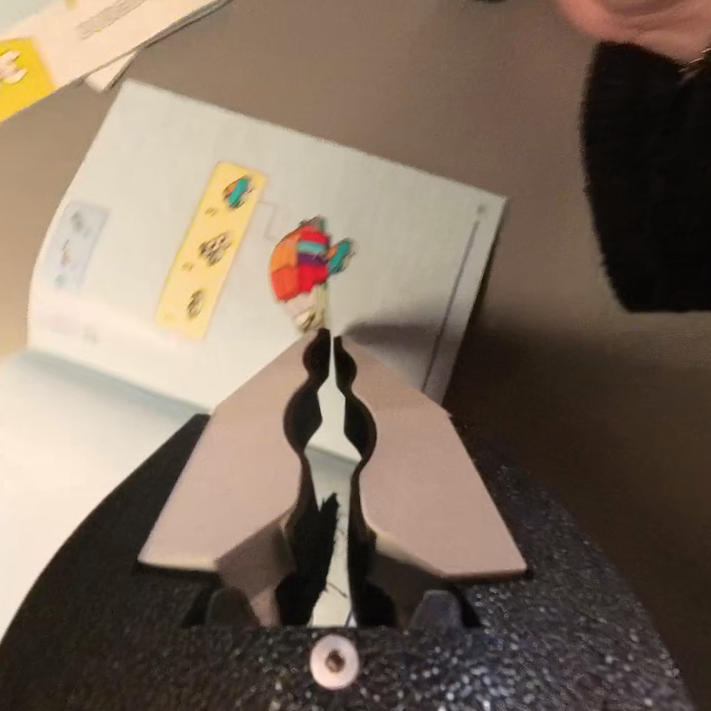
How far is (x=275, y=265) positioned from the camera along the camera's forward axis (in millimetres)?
164

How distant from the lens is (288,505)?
72mm

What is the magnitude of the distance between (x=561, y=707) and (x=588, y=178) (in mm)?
188

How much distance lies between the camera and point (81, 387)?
156 mm

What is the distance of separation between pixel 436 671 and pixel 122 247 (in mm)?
175

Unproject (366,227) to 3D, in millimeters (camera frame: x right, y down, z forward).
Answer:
(3, -52, 170)

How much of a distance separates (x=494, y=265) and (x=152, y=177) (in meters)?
0.147

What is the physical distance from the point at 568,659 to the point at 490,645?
0.011 m

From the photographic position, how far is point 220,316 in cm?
16.0

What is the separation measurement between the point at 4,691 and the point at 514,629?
0.218ft

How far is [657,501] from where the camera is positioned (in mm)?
166

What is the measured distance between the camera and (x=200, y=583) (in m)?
0.059

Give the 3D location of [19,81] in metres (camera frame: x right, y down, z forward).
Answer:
(-0.148, -0.119, 0.175)

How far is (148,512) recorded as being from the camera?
0.068 metres

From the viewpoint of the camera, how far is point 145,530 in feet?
0.213

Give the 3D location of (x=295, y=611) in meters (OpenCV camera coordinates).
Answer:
(-0.023, 0.096, 0.145)

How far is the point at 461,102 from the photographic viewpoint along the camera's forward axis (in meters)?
0.181

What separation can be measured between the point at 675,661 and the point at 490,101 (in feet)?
0.774
